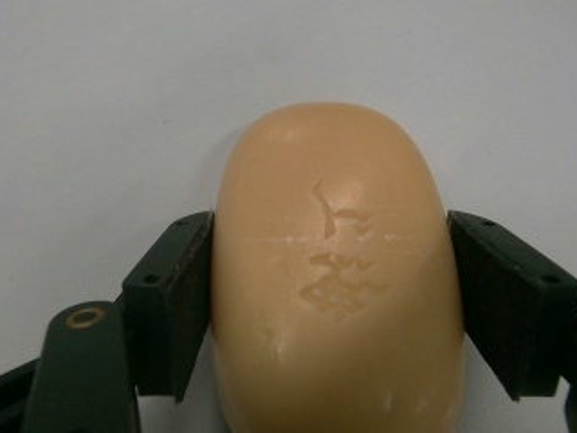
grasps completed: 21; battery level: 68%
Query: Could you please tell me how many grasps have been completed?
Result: So far, 21 grasps have been completed.
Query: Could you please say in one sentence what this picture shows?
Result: The picture shows a rounded, peach-coloured bar resembling soap between the black fingers of a gripper, against a plain pale surface.
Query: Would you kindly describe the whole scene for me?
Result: A smooth, rounded, peach-coloured bar that looks like soap sits between two black gripper fingers. Its upper face has some worn, engraved marks that resemble written characters. The surface behind it is plain and pale grey or white.
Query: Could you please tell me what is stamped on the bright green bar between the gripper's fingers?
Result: The bar between the fingers is actually a peach or light orange colour, not bright green, and it has worn, character-like marks pressed into it.
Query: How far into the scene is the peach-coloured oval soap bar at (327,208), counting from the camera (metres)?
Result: 0.078 m
